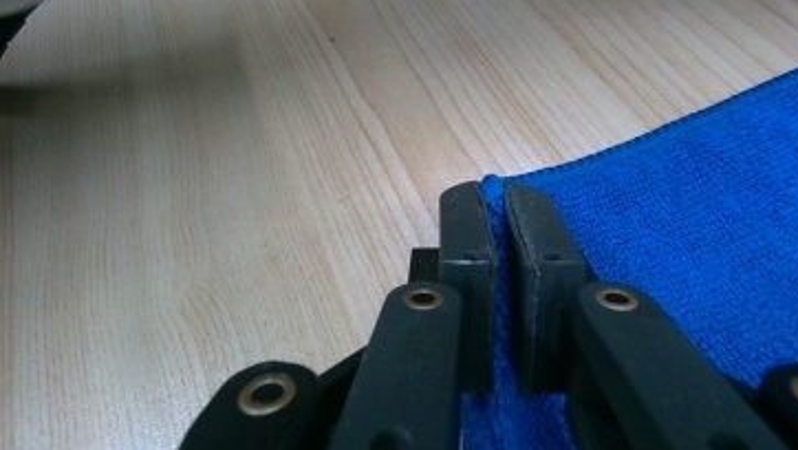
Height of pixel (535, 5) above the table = 0 mm.
